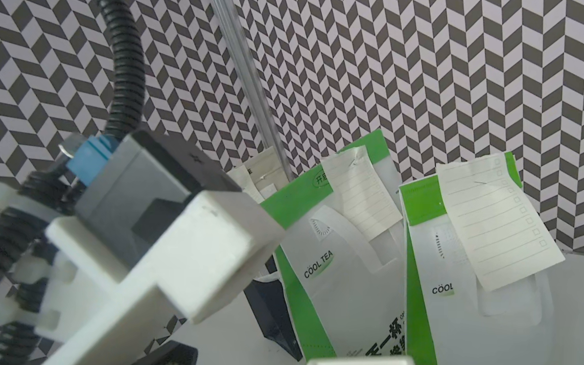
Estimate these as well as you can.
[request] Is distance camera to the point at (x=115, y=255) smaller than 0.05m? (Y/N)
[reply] N
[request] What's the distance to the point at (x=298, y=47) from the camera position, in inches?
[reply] 26.1in
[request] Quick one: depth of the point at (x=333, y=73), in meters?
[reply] 0.632m
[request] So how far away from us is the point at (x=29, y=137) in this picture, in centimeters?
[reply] 55.1cm
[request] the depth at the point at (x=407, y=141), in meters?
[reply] 0.589m
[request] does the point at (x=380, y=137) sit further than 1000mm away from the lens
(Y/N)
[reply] N
